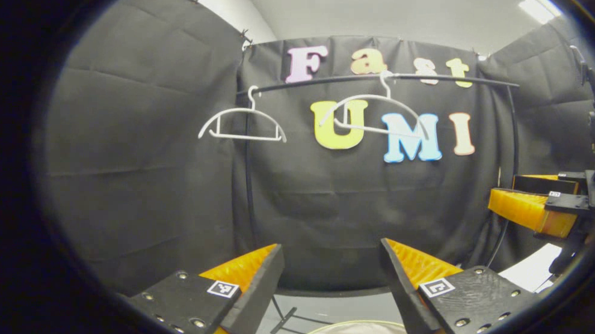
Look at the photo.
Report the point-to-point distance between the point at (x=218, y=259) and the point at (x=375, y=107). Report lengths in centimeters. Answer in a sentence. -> Between the point at (x=218, y=259) and the point at (x=375, y=107), the distance is 126.0 cm.
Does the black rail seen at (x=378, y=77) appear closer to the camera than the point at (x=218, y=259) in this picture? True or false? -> True.
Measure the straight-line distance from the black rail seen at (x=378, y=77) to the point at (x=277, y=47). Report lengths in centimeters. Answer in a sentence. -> The 3D distance between the black rail seen at (x=378, y=77) and the point at (x=277, y=47) comes to 92.6 cm.
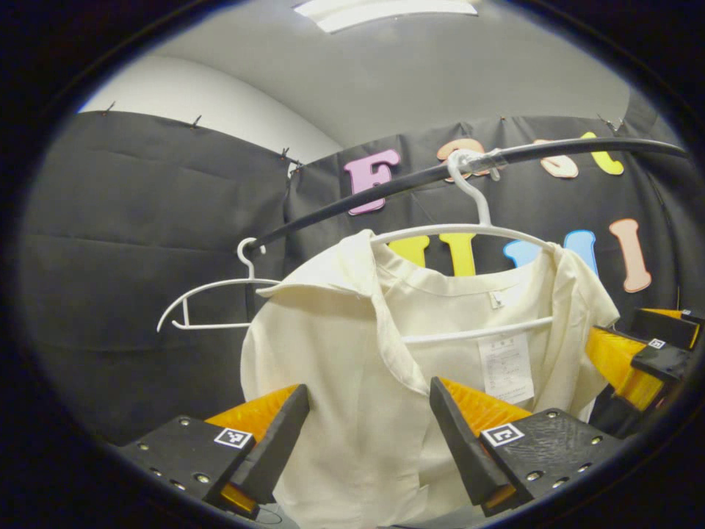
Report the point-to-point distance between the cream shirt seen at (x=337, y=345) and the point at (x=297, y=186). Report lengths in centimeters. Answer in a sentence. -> Between the cream shirt seen at (x=337, y=345) and the point at (x=297, y=186), the distance is 105.3 cm.
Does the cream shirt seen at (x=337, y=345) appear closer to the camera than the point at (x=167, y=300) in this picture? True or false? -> True.
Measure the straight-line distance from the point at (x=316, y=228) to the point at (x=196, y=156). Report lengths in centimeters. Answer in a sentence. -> The 3D distance between the point at (x=316, y=228) and the point at (x=196, y=156) comes to 64.4 cm.
